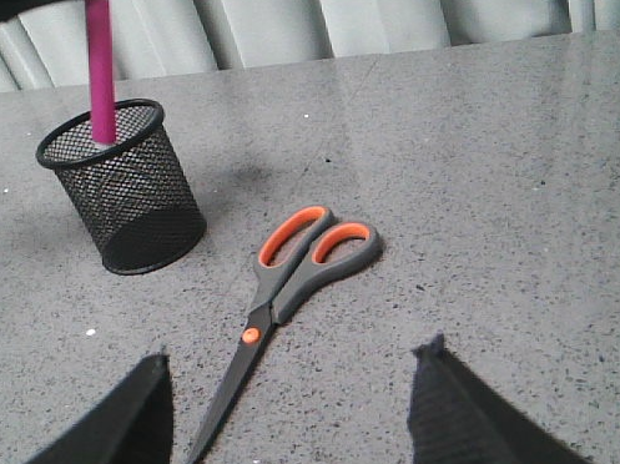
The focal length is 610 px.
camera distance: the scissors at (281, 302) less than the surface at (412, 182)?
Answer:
Yes.
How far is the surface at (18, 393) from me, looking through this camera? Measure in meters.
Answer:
It's about 0.365 meters away.
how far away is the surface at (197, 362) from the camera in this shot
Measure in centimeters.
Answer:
35.1 centimeters, roughly.
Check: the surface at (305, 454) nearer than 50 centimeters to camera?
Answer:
Yes.
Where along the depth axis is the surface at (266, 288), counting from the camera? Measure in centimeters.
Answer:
Roughly 37.5 centimeters.
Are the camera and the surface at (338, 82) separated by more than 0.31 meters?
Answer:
Yes.
